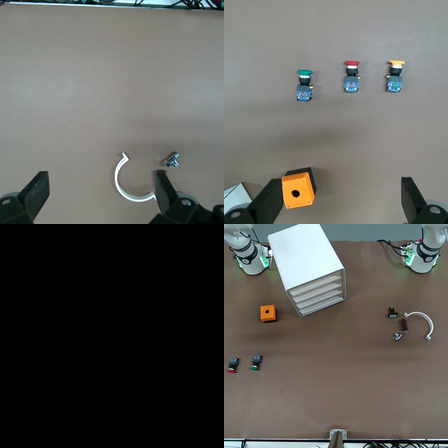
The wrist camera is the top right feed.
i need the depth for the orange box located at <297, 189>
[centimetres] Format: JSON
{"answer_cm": 53.4}

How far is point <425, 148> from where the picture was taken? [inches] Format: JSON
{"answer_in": 21.2}

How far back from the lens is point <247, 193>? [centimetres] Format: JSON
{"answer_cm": 62.0}

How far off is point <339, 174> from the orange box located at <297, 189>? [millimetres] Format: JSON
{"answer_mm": 119}

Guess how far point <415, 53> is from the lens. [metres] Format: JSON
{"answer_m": 0.496}

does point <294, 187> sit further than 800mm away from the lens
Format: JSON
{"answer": false}

